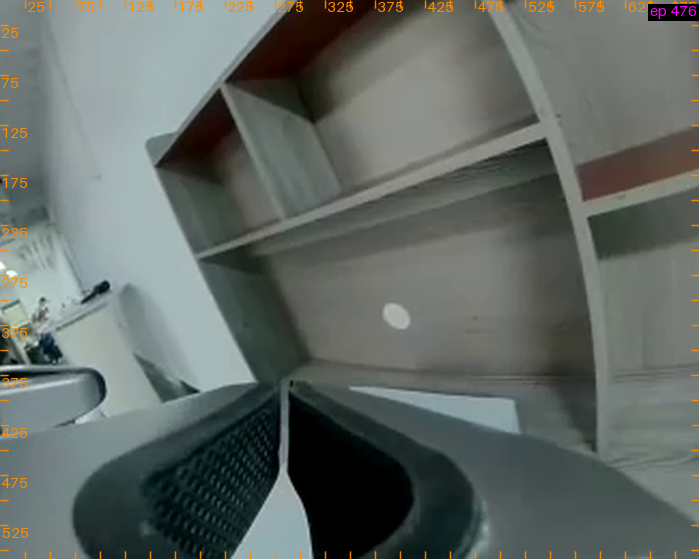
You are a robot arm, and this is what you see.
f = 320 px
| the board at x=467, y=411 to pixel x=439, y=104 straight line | 37.0cm. |
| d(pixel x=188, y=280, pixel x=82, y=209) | 145.3cm. |
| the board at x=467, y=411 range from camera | 39.3cm. |
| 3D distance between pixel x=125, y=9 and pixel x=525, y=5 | 100.6cm. |
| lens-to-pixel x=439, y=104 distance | 36.3cm. |
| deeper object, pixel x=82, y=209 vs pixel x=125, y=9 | Pixel x=82, y=209. |
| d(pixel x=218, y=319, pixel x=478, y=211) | 91.1cm. |
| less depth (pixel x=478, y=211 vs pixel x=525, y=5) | Pixel x=525, y=5. |
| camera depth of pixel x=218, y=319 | 105.1cm. |
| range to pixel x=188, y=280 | 106.7cm. |
